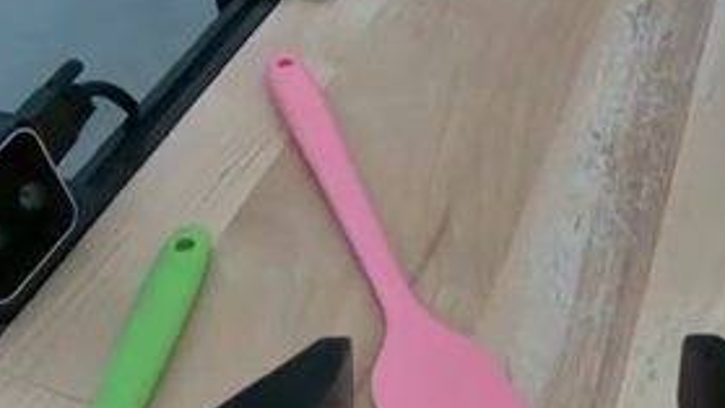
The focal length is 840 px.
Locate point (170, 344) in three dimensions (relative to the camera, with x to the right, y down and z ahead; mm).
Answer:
(-58, 43, 259)

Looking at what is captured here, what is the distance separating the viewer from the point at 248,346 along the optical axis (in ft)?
0.859

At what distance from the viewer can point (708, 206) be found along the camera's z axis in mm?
289

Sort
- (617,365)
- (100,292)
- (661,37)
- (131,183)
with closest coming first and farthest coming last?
(617,365) → (100,292) → (131,183) → (661,37)

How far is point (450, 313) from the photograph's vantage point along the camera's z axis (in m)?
0.265

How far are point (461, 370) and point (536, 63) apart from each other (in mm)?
153

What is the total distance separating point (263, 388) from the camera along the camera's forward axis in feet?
0.291

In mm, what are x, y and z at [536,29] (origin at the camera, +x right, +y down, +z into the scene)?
(76, -75, 363)

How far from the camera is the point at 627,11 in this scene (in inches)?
14.57

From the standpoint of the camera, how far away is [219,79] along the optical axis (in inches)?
13.79

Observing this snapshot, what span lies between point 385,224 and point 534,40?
0.398 feet

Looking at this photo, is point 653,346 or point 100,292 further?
point 100,292

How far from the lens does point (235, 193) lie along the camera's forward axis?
306 mm

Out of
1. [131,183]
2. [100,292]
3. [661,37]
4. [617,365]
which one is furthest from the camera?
[661,37]

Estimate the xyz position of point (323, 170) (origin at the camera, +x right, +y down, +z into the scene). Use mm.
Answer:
(-13, -12, 303)

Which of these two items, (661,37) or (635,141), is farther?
(661,37)

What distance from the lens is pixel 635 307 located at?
0.263m

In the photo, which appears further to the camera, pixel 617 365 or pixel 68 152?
pixel 68 152

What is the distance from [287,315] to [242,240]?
0.036 meters

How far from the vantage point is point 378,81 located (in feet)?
1.129

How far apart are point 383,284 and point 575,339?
63 mm

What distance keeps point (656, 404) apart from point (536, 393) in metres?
0.035

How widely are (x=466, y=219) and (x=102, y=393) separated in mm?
129
